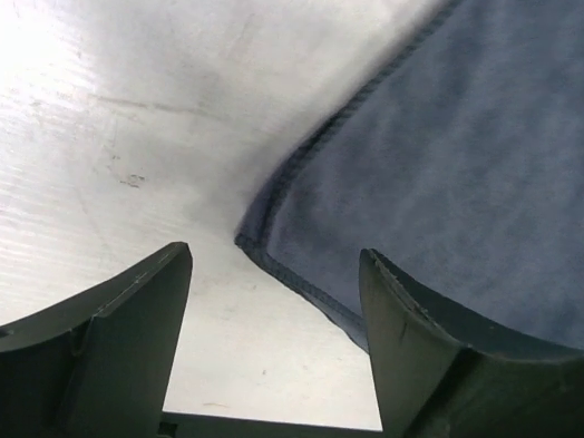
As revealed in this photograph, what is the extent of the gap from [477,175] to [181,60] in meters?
0.156

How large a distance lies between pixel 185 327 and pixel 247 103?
0.122 m

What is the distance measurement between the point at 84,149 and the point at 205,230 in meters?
0.063

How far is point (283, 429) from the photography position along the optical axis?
0.974ft

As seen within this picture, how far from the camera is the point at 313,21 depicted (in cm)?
17.0

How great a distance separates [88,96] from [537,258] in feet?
0.855

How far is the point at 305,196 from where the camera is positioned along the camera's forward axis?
0.209 meters

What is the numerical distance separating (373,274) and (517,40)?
14.7 cm

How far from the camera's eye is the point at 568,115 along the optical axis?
0.734 ft

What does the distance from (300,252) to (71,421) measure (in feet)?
0.520

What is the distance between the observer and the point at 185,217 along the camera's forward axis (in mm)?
199

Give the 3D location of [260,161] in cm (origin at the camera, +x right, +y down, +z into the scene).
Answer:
(-1.4, -2.6, 19.4)

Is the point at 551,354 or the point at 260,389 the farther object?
the point at 260,389

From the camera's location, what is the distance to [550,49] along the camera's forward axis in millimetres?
203

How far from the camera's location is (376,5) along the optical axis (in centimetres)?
17.3

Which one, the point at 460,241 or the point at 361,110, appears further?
the point at 460,241

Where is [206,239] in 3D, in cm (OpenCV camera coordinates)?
(-4.0, 0.9, 20.7)

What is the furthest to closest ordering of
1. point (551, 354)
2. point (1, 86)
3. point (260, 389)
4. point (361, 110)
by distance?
point (260, 389), point (361, 110), point (1, 86), point (551, 354)

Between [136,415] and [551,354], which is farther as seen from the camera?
[136,415]

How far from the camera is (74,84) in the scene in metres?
0.159

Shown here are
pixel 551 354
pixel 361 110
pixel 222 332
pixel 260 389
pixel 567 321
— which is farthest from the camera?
pixel 567 321

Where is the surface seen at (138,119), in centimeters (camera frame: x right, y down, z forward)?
(-6.1, -3.9, 17.1)

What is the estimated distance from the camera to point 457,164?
22.2 centimetres
